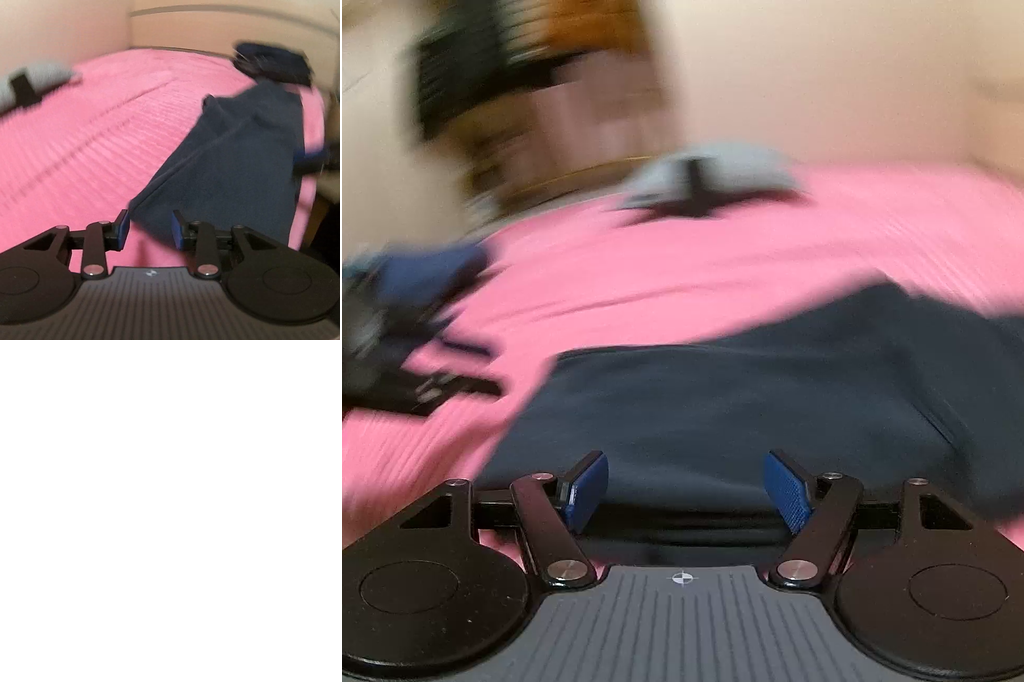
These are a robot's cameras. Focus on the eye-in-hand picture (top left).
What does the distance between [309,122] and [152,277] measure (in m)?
0.565

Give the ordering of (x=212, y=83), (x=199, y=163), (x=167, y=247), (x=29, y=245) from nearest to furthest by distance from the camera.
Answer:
(x=29, y=245) < (x=167, y=247) < (x=199, y=163) < (x=212, y=83)

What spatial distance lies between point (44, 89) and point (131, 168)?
58.4cm

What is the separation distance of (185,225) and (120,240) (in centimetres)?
3.7

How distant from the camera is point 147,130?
0.369 metres

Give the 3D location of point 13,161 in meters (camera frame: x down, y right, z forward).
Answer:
(-0.018, -0.325, 0.312)

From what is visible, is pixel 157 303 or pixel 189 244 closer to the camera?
pixel 157 303

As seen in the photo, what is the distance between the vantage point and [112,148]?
32.8cm

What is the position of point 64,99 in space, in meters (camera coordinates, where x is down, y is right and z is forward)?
(-0.239, -0.348, 0.551)

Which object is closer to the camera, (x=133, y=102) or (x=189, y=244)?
(x=189, y=244)

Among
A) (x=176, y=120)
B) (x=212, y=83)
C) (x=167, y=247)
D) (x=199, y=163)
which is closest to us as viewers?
(x=167, y=247)

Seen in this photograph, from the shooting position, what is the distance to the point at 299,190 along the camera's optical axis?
23.6cm

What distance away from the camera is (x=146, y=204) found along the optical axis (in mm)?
208

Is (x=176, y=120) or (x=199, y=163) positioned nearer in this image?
(x=199, y=163)

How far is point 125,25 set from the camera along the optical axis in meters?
1.369

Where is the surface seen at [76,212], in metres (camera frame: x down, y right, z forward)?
(0.055, -0.120, 0.228)

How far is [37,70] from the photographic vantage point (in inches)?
21.17

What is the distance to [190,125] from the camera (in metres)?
0.380

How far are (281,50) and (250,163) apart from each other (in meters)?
0.785

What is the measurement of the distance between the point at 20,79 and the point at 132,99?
17.50 inches

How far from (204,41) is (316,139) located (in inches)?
43.07

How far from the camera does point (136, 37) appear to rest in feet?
4.745

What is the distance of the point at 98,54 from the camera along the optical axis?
4.347ft
